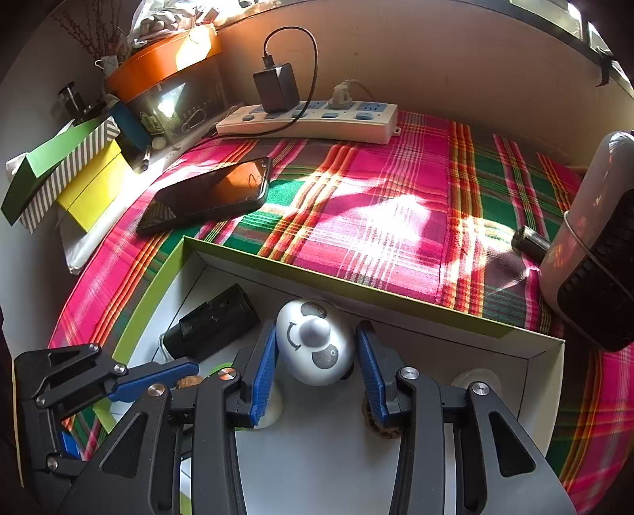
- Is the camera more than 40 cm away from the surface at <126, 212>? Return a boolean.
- False
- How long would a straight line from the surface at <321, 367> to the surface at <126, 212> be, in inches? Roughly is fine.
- 14 in.
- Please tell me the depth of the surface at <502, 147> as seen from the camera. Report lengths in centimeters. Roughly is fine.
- 22 cm.
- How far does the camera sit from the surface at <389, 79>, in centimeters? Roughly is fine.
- 28 cm.
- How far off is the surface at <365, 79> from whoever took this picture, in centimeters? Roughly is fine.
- 30 cm.
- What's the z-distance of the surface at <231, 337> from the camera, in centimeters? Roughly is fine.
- 13 cm.
